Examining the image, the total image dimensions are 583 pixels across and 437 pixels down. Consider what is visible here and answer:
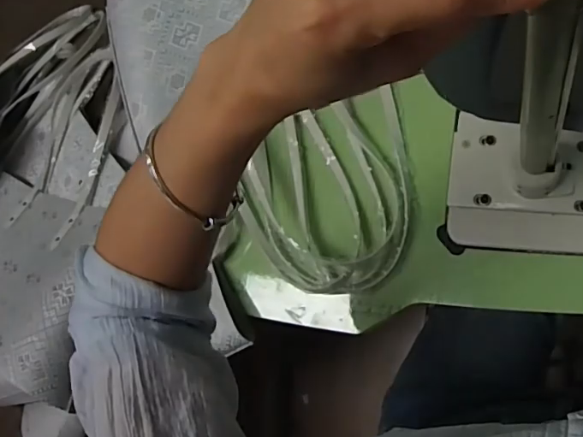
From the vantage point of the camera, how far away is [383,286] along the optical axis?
2.091 feet

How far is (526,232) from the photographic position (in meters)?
0.567

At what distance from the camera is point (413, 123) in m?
0.650

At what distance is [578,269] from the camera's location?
1.773 ft

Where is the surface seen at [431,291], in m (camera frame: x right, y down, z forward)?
(0.164, 0.088, 0.615)

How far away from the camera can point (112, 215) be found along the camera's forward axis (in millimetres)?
314

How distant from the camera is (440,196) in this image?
61.7 centimetres

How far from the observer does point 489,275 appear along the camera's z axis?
584 millimetres

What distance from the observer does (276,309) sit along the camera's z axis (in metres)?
0.697

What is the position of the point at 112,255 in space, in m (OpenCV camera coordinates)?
(-0.113, 0.025, 0.313)

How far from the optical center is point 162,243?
0.967 feet
